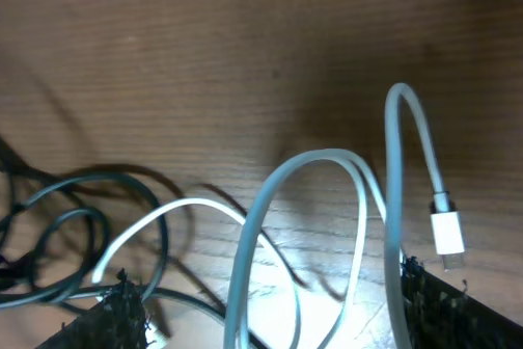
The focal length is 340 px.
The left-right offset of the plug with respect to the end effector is 8 centimetres right.
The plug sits 14 centimetres from the camera.
